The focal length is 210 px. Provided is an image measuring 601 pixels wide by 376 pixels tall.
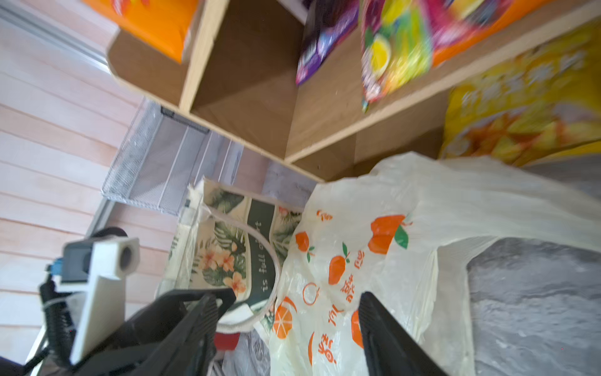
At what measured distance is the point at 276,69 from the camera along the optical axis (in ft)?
1.11

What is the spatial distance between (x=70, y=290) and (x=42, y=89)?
70.5cm

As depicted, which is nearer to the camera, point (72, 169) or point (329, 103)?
point (329, 103)

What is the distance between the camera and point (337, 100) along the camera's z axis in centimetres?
24.9

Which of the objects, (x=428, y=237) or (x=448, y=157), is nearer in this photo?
(x=428, y=237)

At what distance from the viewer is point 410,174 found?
0.22 meters

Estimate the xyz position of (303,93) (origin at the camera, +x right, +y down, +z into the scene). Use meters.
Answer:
(0.027, -0.136, 0.336)

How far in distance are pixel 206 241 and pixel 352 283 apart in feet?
0.79

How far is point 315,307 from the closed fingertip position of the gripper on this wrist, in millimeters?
281

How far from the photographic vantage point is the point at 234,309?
37.1 cm

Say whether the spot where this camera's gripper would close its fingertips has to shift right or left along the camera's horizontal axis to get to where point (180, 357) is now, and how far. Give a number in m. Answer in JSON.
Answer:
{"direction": "left", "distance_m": 0.031}

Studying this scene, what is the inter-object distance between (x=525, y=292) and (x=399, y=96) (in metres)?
0.21

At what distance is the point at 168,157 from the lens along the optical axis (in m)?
0.63

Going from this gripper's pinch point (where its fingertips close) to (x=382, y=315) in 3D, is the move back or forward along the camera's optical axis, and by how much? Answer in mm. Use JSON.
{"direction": "back", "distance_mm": 19}

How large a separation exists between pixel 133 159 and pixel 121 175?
4.9cm

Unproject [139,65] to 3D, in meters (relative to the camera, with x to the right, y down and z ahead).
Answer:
(-0.163, -0.124, 0.234)

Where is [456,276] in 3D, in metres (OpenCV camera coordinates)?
(0.184, 0.093, 0.226)

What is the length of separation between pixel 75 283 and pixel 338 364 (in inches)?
10.57

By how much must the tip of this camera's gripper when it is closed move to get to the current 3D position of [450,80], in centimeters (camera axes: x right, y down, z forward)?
(11.6, -11.9, 5.1)

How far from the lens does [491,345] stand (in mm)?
203

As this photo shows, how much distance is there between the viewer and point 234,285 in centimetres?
35.9

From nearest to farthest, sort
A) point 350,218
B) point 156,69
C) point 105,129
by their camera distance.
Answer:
point 156,69, point 350,218, point 105,129

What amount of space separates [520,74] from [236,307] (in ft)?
1.55

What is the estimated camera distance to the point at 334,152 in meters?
0.38

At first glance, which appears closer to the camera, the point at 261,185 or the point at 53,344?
the point at 53,344

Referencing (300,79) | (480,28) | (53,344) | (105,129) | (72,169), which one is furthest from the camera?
(105,129)

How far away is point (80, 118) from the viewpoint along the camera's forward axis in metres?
0.60
